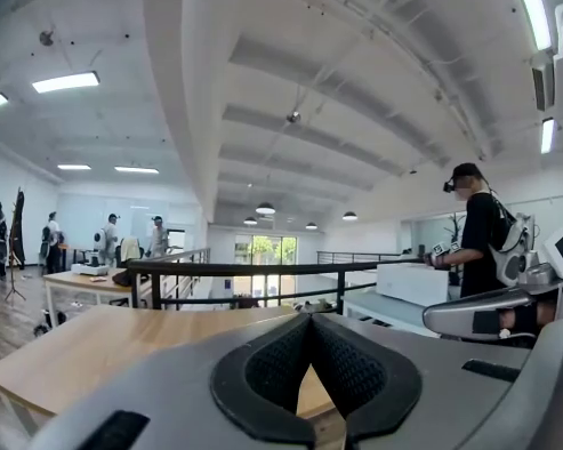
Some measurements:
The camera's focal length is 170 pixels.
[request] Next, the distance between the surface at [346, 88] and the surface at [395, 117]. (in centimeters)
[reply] 128.8cm
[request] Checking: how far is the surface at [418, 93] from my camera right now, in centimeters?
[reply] 198.6cm
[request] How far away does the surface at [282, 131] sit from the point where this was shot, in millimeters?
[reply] 3714mm
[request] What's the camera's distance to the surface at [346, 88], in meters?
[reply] 2.399m
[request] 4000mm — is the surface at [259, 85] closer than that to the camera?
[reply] yes
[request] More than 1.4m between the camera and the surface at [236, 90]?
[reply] yes
